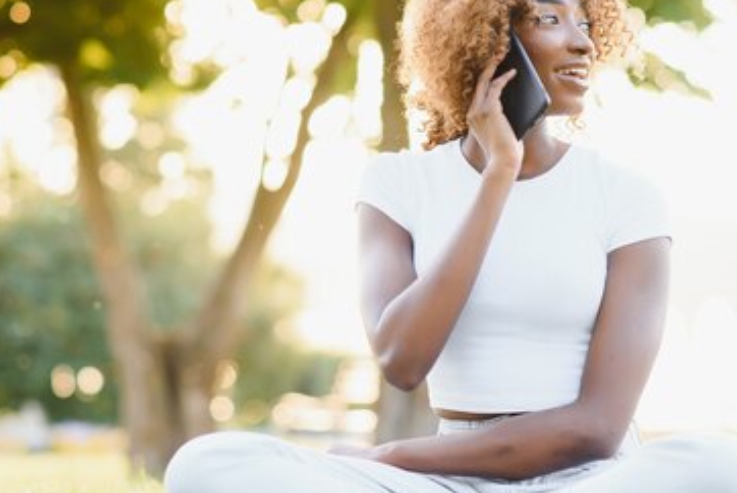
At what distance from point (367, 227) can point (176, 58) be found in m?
9.09

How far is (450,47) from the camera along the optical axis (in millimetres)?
4855

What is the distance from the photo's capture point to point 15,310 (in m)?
34.1

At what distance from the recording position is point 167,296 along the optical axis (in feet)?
109

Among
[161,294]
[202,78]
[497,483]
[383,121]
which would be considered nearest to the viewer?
[497,483]

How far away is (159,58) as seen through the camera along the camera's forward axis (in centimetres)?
1313

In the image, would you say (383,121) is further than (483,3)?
Yes

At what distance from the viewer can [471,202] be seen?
14.2ft

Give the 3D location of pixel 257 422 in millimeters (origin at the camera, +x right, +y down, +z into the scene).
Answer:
(-2660, 4229, 36803)

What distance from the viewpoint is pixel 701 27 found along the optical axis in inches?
417

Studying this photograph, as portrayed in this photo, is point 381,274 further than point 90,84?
No

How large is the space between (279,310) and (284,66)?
23.3 m

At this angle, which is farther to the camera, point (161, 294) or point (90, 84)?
point (161, 294)

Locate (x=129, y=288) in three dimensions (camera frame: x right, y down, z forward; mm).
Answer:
(-2261, 394, 14525)

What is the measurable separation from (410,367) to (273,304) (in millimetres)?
32131

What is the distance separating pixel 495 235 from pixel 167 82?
30.7 feet

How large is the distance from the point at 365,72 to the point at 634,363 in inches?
345

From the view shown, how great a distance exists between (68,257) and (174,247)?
2.39m

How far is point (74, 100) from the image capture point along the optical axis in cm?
1351

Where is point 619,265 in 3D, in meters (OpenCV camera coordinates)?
(0.74, 0.06, 4.46)

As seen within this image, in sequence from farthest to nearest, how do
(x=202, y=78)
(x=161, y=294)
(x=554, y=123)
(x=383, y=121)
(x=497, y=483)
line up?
(x=161, y=294) > (x=202, y=78) > (x=383, y=121) > (x=554, y=123) > (x=497, y=483)

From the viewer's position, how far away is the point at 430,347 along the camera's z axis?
4.22 meters

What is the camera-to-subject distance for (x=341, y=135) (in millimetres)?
13467
